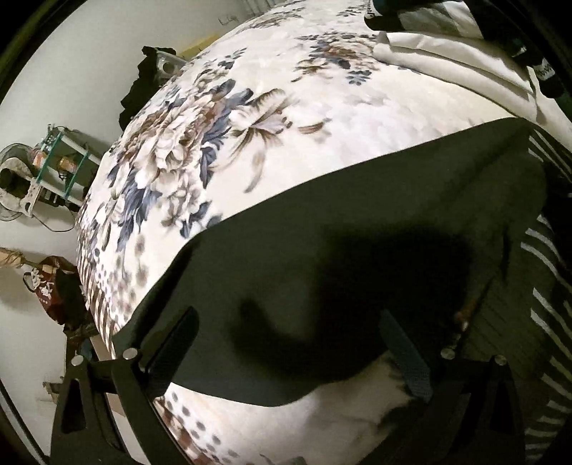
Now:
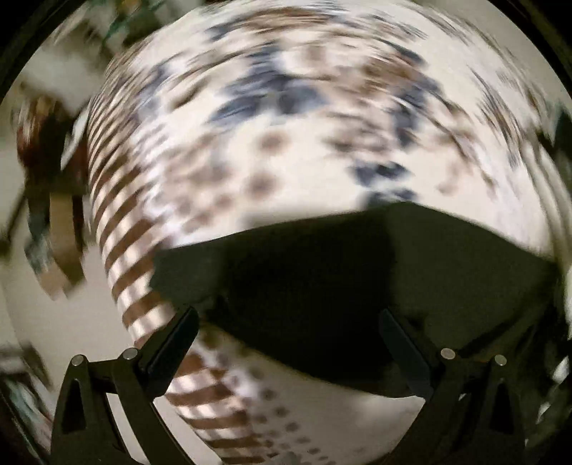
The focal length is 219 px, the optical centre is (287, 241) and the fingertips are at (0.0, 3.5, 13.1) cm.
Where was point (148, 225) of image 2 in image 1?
[113, 324]
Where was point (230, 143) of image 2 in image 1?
[125, 258]
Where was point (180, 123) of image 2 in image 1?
[107, 258]
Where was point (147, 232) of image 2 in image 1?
[114, 328]
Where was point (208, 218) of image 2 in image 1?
[130, 307]
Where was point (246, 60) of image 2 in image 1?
[124, 193]
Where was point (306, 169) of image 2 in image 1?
[154, 252]
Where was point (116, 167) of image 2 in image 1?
[95, 297]
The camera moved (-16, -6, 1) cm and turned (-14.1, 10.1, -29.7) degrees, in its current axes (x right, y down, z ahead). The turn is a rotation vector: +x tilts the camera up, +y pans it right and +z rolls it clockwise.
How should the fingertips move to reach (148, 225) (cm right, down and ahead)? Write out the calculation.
Same point in image 1: (113, 324)
Lens distortion: too large to triangulate
Estimated depth ~ 16.5 cm
Right of the camera ~ -12.3 cm
Down from the camera ~ -1.5 cm
From the fingertips = (right, down, depth) - fingertips = (-12.3, -1.5, 16.5) - (0.0, 3.5, 13.1) = (-12.3, -5.0, 3.4) cm
Between the fingers? no
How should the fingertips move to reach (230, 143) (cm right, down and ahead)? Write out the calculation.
Same point in image 1: (125, 258)
Lens distortion: too large to triangulate
Estimated depth ~ 15.6 cm
Right of the camera ~ -4.5 cm
Down from the camera ~ -7.7 cm
From the fingertips = (right, down, depth) - fingertips = (-4.5, -7.7, 15.6) - (0.0, 3.5, 13.1) = (-4.5, -11.2, 2.5) cm
Between the fingers? no
